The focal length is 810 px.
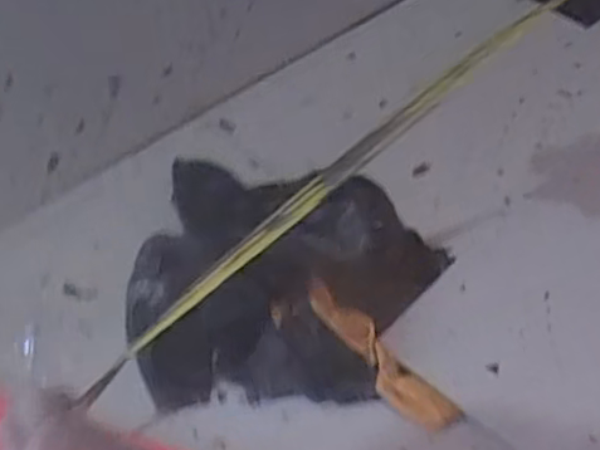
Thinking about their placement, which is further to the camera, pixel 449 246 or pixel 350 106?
pixel 350 106

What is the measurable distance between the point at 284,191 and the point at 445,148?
7.05 inches

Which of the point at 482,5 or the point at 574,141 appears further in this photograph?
the point at 482,5

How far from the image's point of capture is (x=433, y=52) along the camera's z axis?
932 mm

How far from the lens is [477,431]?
0.612m

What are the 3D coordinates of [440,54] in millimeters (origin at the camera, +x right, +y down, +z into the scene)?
(164, -198, 929)

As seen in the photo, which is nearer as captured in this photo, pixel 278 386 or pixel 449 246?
pixel 278 386

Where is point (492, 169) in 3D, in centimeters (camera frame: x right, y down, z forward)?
(19.5, -5.7, 81.1)

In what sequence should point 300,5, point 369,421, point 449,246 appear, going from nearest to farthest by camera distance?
point 369,421
point 449,246
point 300,5

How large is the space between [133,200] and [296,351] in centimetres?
28.0

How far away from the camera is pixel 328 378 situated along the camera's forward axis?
0.635 m

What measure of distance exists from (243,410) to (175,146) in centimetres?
31.0

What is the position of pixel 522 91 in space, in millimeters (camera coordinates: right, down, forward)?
(243, -147, 873)

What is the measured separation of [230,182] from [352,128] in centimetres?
17.8

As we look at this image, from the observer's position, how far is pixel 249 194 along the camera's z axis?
2.495 feet

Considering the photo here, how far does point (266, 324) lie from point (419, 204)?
208 millimetres

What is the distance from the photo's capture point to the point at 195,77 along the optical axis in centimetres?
84.2

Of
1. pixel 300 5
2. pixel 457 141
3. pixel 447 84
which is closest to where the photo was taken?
pixel 447 84

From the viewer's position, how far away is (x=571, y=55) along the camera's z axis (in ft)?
3.001

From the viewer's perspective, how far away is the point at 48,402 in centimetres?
45.6

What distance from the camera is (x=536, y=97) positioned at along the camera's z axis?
87.4 centimetres

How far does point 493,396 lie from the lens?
627mm

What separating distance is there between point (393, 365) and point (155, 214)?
330mm
